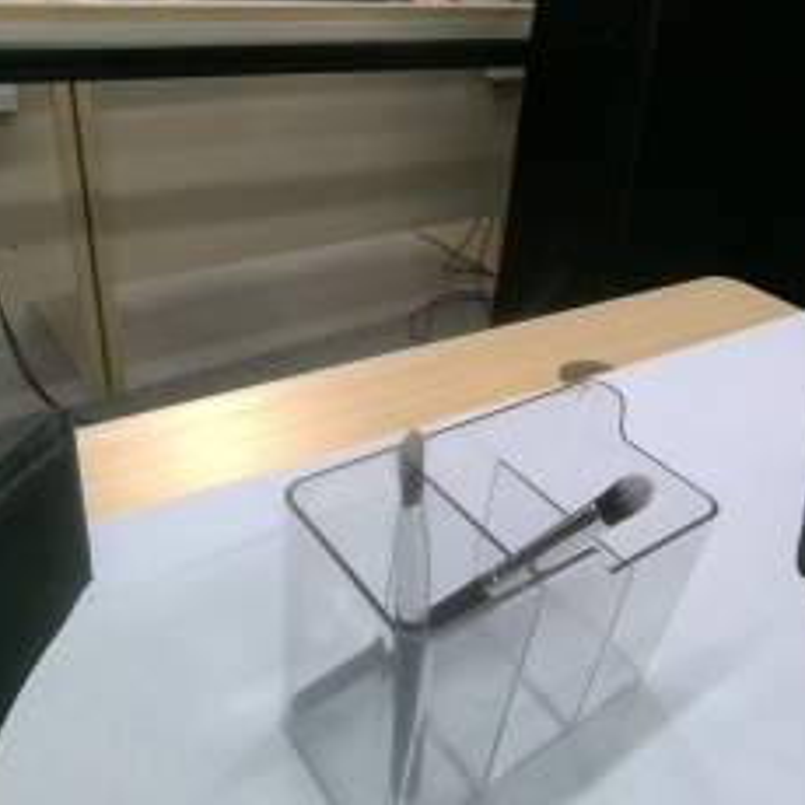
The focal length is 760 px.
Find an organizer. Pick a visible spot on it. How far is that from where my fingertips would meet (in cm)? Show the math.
Where the fingertips would meet: pixel (433, 435), depth ≈ 11.4 cm
Organizer: pixel (432, 705), depth ≈ 18.7 cm
Ahead = object depth − fingertip depth = 18.7 − 11.4 = 7.3 cm
Right of the fingertips ≈ 0.6 cm
Down from the fingertips ≈ 7.2 cm
Straight-line distance = √(ahead² + right² + down²) = √(7.3² + 0.6² + 7.2²) = 10.3 cm
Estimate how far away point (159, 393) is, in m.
1.590
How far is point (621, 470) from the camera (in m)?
0.265
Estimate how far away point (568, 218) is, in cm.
148.0
